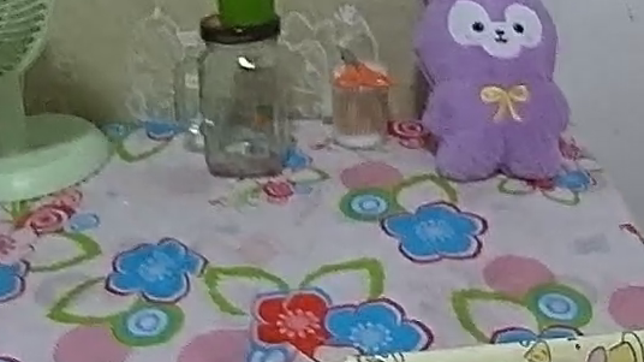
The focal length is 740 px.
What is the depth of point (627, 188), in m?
0.819
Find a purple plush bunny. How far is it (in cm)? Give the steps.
Position in the image: (484, 41)
Endpoints: (428, 79), (554, 65)
Size in the image = sqrt((554 - 428)**2 + (79 - 65)**2) = 127 px
Real size ~ 12.0 cm
Distance = focal length * real size / size in the image = 740 * 12.0 / 127 = 69.9 cm
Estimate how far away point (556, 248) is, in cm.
55.3
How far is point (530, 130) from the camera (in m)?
0.638
